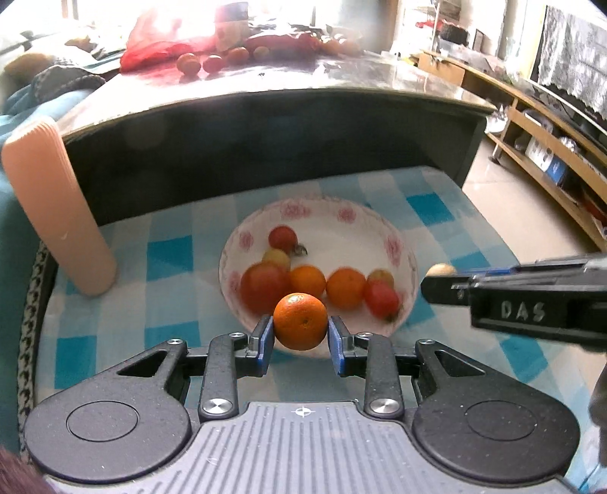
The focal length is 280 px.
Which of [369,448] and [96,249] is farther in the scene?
[96,249]

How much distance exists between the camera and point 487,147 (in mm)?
1199

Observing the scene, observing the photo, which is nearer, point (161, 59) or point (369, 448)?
point (369, 448)

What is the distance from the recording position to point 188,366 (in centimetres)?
9.2

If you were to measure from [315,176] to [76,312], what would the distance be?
0.33m

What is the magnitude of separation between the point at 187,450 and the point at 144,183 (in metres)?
0.32

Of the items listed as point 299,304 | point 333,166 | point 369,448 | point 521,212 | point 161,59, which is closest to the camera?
point 369,448

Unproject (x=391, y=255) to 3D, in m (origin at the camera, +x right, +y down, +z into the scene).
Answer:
(0.089, -0.001, 0.276)

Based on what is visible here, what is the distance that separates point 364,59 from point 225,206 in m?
0.42

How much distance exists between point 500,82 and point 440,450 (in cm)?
151.1

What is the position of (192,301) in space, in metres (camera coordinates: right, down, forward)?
(-0.106, 0.042, 0.255)

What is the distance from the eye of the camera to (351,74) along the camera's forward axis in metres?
0.32

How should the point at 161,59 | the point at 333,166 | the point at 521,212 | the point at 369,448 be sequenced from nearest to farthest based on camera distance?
the point at 369,448, the point at 333,166, the point at 161,59, the point at 521,212

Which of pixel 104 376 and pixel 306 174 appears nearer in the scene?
pixel 104 376

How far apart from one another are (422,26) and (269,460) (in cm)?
234.7

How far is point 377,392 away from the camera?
0.222 ft

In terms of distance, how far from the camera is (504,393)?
0.183 ft

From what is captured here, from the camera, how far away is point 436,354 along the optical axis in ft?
0.29

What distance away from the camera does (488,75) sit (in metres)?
0.99

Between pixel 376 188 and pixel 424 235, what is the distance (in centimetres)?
9.5

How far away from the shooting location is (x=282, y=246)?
27.4cm

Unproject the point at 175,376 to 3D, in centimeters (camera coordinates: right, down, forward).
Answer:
(-4.0, 3.8, 7.8)

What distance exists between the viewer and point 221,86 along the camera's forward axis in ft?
0.83
